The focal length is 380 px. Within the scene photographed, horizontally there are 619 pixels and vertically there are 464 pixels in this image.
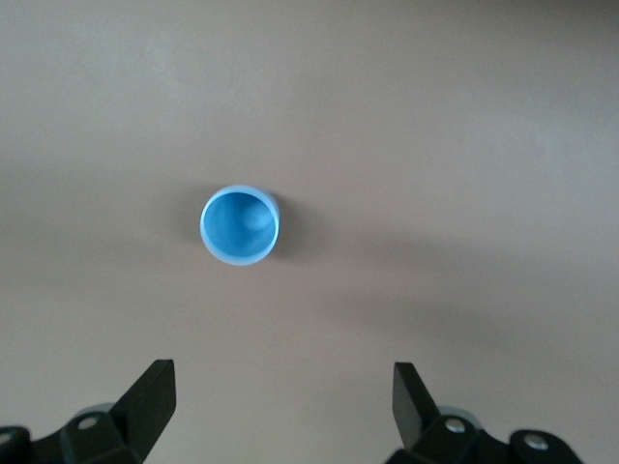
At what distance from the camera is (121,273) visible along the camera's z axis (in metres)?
0.497

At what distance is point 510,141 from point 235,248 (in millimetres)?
357

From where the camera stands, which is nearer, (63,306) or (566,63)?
(566,63)

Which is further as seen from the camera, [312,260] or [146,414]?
[312,260]

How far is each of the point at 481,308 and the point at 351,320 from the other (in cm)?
17.6

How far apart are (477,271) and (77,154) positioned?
1.751ft

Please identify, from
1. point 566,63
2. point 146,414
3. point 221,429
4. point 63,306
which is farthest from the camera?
point 221,429

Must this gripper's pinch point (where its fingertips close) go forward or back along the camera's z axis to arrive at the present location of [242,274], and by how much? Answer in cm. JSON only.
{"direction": "forward", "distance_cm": 33.3}

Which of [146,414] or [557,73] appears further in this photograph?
[557,73]

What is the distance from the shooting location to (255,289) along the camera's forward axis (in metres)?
0.501

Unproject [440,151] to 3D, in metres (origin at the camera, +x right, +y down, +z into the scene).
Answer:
(0.159, -0.102, 0.461)

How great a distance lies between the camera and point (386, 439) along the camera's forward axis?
55.0 centimetres

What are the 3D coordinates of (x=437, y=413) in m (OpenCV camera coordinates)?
(0.039, 0.056, 0.115)

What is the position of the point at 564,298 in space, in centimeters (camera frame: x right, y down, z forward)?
(34.1, 8.8, 50.1)

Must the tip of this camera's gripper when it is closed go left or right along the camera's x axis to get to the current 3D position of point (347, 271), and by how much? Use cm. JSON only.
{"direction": "right", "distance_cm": 5.8}

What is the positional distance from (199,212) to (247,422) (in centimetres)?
31.6

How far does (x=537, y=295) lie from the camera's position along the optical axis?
0.501 meters

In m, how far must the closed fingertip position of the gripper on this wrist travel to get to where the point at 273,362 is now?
0.382

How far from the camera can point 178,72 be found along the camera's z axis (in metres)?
0.442

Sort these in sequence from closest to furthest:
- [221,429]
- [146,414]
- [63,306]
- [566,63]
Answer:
[146,414], [566,63], [63,306], [221,429]

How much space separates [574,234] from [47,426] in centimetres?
78.9

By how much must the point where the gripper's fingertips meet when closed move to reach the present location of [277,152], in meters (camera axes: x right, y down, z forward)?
(-0.032, -0.160, 0.299)

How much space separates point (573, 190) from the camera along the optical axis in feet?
1.543

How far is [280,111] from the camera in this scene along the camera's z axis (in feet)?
1.482

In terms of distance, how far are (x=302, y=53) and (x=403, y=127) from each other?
149mm

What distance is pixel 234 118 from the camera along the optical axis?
0.454m

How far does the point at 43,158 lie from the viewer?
1.525 ft
